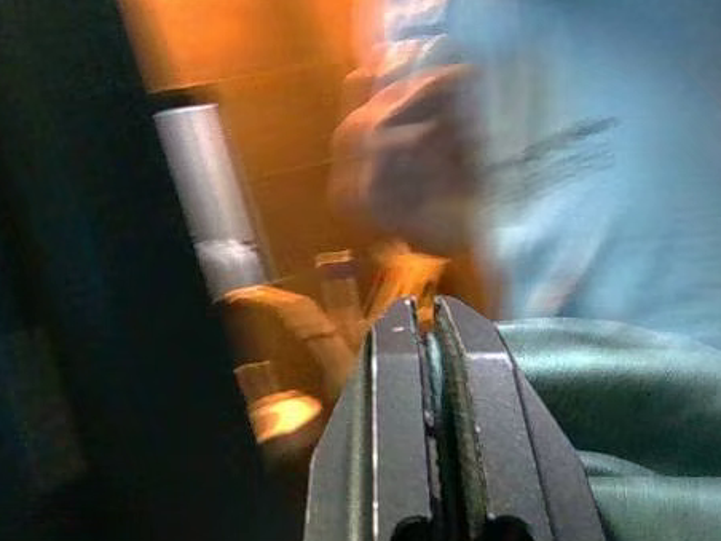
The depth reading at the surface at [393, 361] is 86 mm.
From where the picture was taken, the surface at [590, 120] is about 591 mm away.
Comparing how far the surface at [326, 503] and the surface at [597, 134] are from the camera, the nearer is the surface at [326, 503].
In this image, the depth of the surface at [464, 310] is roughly 99 mm.
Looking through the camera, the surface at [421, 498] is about 67 mm away.
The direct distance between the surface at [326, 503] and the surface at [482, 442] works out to 19 mm.
